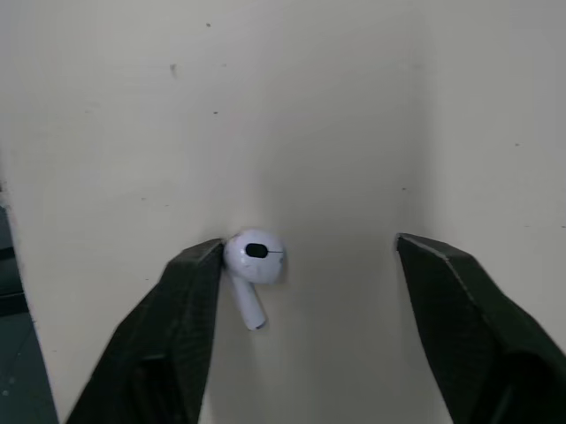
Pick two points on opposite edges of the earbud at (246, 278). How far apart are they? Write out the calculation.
True span ≈ 2.4 cm
Edges: (238, 307), (261, 230)
Span in pixels = √((261 - 238)² + (307 - 230)²) = 80 px
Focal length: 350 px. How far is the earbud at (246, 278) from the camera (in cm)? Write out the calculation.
Distance = focal length × true span / span in pixels = 350 × 2.4 / 80 = 10.5 cm
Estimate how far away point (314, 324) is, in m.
0.107
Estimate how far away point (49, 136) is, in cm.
9.4
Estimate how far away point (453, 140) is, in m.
0.103
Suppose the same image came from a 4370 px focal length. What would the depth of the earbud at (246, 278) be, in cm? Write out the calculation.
Distance = focal length × true span / span in pixels = 4370 × 2.4 / 80 = 131.1 cm
